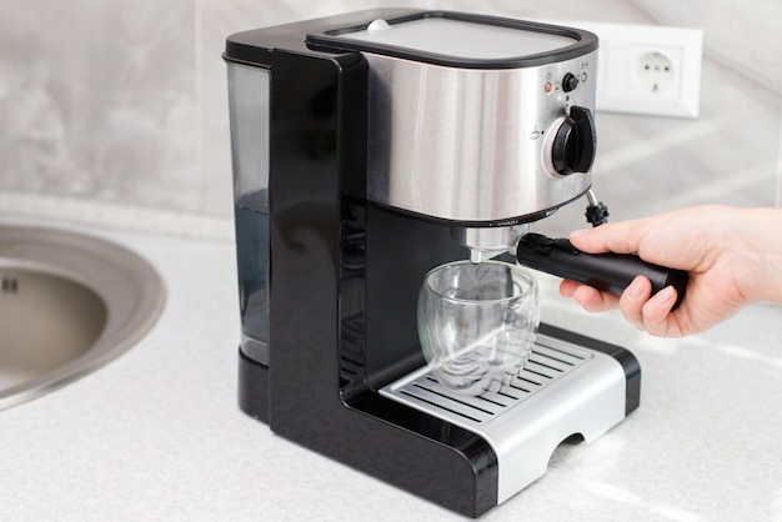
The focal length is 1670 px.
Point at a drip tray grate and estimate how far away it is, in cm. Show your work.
Location: (490, 403)
Opposite edges: (382, 393), (592, 356)
Apparent span = sqrt((592 - 382)**2 + (393 - 356)**2) = 213 px
True span ~ 15.1 cm
Depth = focal length * true span / apparent span = 1670 * 15.1 / 213 = 118.4 cm
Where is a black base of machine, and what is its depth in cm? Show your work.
Location: (411, 436)
Opposite edges: (242, 410), (636, 406)
Apparent span = sqrt((636 - 242)**2 + (410 - 406)**2) = 394 px
True span ~ 26.9 cm
Depth = focal length * true span / apparent span = 1670 * 26.9 / 394 = 114.0 cm
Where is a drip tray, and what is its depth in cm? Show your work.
Location: (530, 406)
Opposite edges: (380, 393), (625, 393)
Apparent span = 625 - 380 = 245 px
True span ~ 17.2 cm
Depth = focal length * true span / apparent span = 1670 * 17.2 / 245 = 117.2 cm
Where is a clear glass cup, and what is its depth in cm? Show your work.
Location: (477, 324)
Opposite edges: (461, 392), (492, 261)
Apparent span = sqrt((492 - 461)**2 + (392 - 261)**2) = 135 px
True span ~ 9.5 cm
Depth = focal length * true span / apparent span = 1670 * 9.5 / 135 = 117.5 cm
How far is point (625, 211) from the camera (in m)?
1.473
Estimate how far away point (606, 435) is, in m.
1.227
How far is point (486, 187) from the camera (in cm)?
108.5
